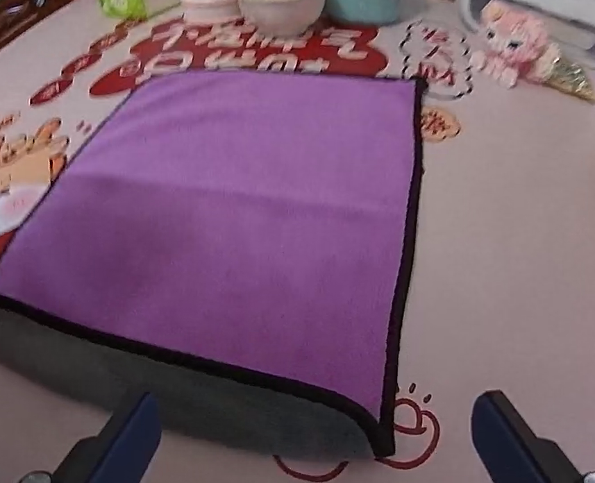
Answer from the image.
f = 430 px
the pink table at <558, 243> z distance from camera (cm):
26.5
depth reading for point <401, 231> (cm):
26.9
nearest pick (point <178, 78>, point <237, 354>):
point <237, 354>
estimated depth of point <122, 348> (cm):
20.5
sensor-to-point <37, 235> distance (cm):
27.9
